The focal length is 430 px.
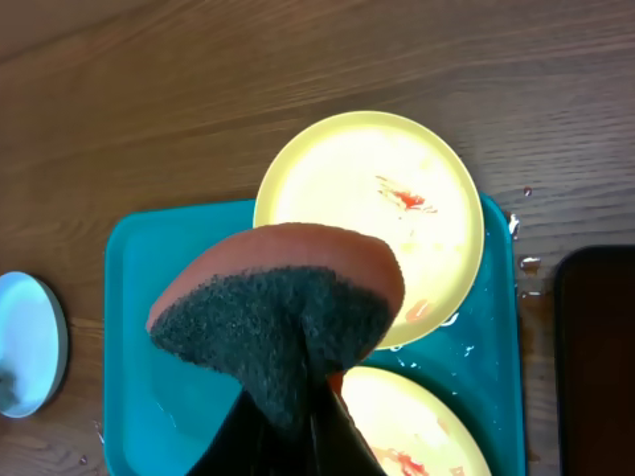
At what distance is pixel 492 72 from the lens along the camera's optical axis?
338 millimetres

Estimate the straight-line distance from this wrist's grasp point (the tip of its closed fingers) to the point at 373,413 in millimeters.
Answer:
279

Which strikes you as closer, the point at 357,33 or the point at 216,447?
the point at 216,447

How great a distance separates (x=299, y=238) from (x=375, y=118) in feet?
0.867

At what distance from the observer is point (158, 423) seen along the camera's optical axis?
0.445 m

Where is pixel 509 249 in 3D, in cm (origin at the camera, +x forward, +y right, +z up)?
(31.9, 13.8, -0.8)

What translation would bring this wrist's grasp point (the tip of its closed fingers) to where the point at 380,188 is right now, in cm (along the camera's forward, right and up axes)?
(25.3, 5.7, 7.4)

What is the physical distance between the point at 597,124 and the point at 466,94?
9.1 cm

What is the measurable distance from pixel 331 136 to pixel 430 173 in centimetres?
8.2

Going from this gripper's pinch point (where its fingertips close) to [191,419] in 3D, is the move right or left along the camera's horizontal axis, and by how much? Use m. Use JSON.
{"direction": "left", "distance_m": 0.122}

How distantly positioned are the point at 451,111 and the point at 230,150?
21.3 cm

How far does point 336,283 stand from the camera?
80 millimetres

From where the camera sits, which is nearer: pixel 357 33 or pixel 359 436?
pixel 359 436

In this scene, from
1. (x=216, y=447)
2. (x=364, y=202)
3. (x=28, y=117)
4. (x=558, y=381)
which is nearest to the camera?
(x=216, y=447)

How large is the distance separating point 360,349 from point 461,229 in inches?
10.05

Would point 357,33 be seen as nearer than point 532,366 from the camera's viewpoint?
No

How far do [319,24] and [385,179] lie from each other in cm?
17.2

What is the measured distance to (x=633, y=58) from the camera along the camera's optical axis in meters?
0.304

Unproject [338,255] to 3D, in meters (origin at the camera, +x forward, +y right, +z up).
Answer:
(0.083, 0.004, -0.003)

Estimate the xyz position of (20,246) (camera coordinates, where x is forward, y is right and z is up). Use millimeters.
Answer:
(567, -415, -12)

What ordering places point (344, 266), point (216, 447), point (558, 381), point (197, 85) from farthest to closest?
point (197, 85), point (558, 381), point (344, 266), point (216, 447)

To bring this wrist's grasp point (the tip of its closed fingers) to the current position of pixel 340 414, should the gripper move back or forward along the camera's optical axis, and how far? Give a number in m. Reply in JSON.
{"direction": "back", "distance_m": 0.023}

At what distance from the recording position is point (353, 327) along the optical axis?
0.082m

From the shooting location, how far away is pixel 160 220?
0.455 metres

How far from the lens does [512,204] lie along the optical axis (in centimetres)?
32.7

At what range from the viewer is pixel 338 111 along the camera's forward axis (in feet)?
1.274

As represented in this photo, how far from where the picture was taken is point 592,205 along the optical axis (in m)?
0.307
